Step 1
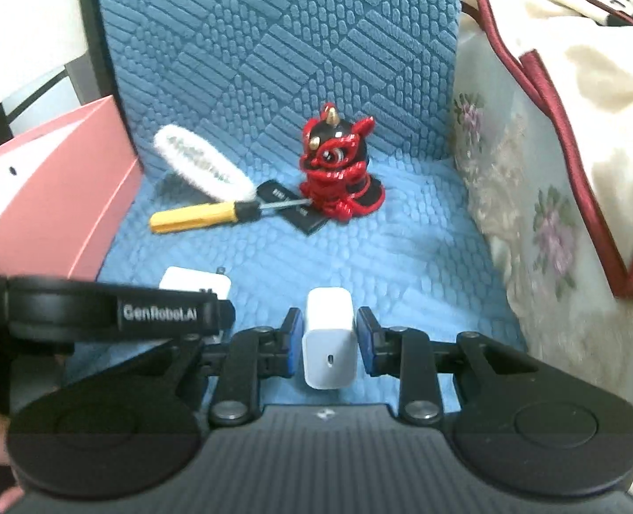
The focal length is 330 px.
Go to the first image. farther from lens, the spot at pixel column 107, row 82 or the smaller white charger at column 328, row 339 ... The spot at pixel column 107, row 82.
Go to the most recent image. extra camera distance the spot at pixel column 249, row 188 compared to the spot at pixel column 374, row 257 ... 1.9 inches.
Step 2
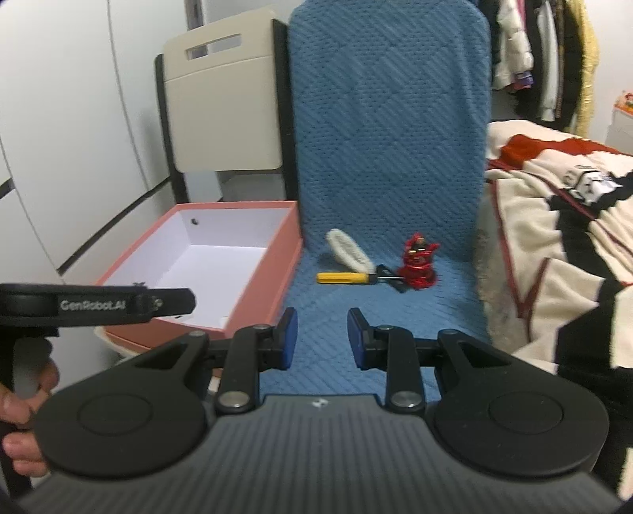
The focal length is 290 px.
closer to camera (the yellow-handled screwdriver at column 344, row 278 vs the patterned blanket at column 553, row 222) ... The patterned blanket.
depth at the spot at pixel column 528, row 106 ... 44.3 inches.
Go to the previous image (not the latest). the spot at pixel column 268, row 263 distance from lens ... 10.3 inches.
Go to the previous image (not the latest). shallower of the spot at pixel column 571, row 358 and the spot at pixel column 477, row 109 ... The spot at pixel column 571, row 358.
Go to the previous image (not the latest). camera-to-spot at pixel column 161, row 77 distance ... 10.8 inches.
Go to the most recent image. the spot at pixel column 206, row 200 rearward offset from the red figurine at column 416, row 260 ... 19.8 inches.
